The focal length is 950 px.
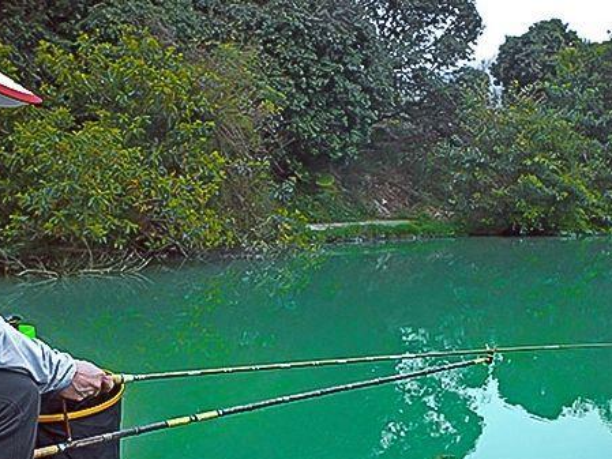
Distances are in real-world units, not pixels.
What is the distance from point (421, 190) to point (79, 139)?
9.56m

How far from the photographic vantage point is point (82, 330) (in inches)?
212

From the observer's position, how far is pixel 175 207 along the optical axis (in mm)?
7708

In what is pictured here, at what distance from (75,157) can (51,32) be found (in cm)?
232

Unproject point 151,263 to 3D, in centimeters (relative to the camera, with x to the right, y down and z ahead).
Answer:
(-138, 31, 853)

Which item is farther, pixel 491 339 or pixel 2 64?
pixel 2 64

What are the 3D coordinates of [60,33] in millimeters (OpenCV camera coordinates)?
(-2393, -1915, 9279)

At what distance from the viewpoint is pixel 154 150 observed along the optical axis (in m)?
8.09

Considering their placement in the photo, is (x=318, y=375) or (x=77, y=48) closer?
(x=318, y=375)

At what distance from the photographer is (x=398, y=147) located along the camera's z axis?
52.3 feet

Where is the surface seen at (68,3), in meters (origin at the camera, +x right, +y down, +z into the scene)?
(-2.31, -2.21, 9.28)

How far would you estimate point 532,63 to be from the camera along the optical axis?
17.6 metres

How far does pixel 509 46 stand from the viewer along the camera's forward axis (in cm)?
1792

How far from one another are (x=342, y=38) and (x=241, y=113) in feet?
13.1

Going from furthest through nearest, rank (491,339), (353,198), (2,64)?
(353,198) → (2,64) → (491,339)

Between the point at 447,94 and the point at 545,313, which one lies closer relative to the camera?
the point at 545,313

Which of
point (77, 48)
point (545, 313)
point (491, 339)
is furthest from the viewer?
point (77, 48)

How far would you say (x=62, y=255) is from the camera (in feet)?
25.5

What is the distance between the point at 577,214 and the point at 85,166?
7.90 metres

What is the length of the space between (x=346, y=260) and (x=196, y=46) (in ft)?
8.92

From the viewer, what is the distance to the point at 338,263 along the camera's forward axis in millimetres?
9753

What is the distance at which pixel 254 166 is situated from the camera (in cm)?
901

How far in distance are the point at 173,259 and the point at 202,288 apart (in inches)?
60.8
